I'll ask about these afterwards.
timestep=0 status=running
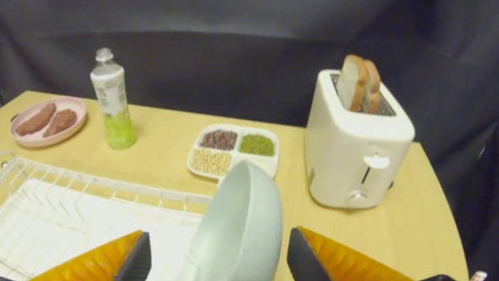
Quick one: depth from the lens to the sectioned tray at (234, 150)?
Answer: roughly 54.9 centimeters
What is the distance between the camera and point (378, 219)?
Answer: roughly 41.3 centimeters
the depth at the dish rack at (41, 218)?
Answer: roughly 34.5 centimeters
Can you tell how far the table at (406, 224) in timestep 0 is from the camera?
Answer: roughly 40.2 centimeters
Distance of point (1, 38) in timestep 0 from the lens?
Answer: roughly 62.9 centimeters
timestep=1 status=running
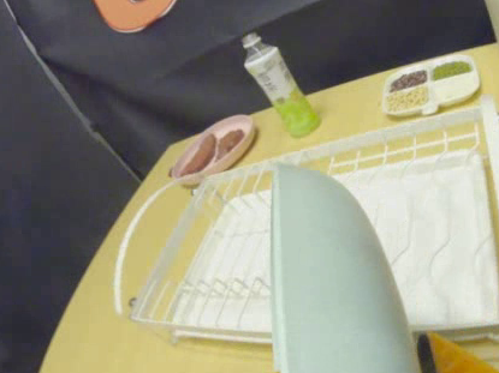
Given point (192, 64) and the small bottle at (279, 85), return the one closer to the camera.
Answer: the small bottle at (279, 85)
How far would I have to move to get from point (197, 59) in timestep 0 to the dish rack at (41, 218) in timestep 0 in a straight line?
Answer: roughly 55.8 centimeters
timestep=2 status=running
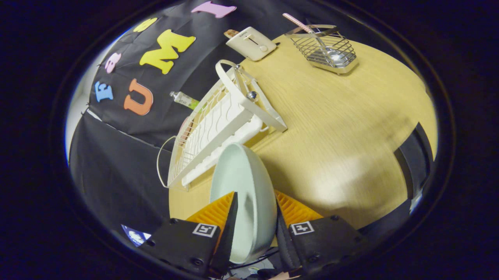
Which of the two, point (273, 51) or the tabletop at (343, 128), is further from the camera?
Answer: point (273, 51)
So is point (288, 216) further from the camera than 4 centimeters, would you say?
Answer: yes
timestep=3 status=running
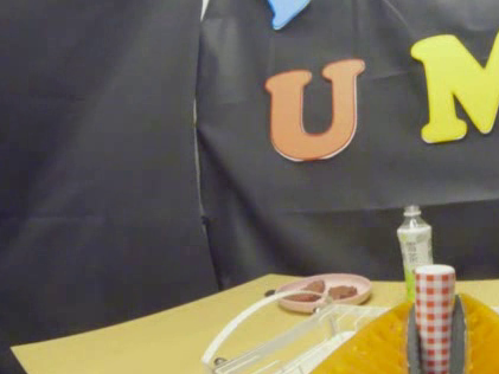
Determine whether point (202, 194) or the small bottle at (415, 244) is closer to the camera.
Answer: the small bottle at (415, 244)
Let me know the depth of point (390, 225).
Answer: roughly 92.9 centimeters
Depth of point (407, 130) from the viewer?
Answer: roughly 89.7 centimeters
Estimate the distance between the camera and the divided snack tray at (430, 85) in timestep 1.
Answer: roughly 58.4 centimeters
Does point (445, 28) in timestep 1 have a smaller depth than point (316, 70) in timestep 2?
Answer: no
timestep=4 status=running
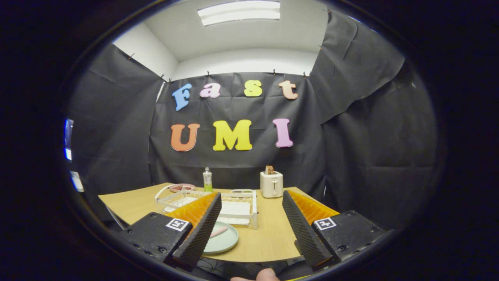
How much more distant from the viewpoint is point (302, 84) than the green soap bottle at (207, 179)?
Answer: roughly 44.6 centimeters
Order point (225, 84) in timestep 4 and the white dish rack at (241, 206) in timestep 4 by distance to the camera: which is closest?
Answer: the white dish rack at (241, 206) in timestep 4
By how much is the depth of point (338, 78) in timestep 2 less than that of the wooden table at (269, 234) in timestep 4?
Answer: 12.4 centimeters
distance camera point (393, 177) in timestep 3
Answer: roughly 92.3 centimeters
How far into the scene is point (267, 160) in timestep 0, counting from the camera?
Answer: roughly 52.4 centimeters
